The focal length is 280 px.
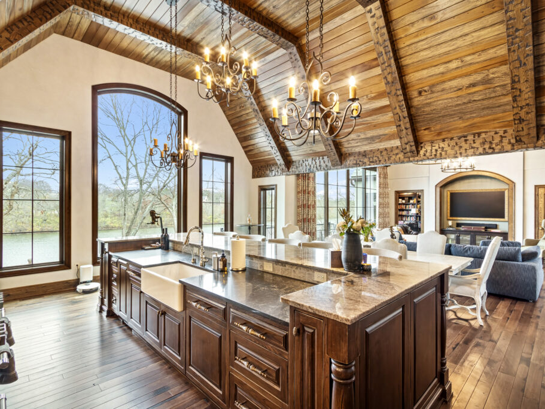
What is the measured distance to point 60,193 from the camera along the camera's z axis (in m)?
4.94

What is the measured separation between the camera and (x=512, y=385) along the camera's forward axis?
222cm

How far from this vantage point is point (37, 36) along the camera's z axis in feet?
14.2

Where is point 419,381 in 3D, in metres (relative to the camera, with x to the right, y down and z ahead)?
(0.96, 1.15, 1.81)

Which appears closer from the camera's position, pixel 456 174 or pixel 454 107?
pixel 454 107

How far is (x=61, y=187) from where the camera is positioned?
4.95 m

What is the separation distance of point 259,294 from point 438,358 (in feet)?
4.70

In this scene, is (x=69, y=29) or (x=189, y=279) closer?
(x=189, y=279)

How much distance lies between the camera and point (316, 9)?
154 inches

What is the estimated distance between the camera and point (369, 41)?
4.06 m

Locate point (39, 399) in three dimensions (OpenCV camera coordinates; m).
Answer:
(-1.74, 1.45, 2.18)

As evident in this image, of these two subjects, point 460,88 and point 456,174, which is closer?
point 460,88

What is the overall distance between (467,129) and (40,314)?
6555 millimetres

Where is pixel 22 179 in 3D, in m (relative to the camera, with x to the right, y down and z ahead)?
(-3.95, -0.40, 4.64)

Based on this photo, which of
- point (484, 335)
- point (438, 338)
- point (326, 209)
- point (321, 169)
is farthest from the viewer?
point (326, 209)

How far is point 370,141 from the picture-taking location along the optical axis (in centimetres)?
526

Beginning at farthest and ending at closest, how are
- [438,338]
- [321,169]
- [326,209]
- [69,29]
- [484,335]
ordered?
[326,209] → [321,169] → [69,29] → [484,335] → [438,338]

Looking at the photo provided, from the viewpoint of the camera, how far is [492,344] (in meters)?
2.88

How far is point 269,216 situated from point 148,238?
3.92 metres

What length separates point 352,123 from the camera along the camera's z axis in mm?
5239

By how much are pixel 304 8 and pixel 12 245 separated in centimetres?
563

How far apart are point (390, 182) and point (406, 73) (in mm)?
7096

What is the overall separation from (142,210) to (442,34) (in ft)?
19.4
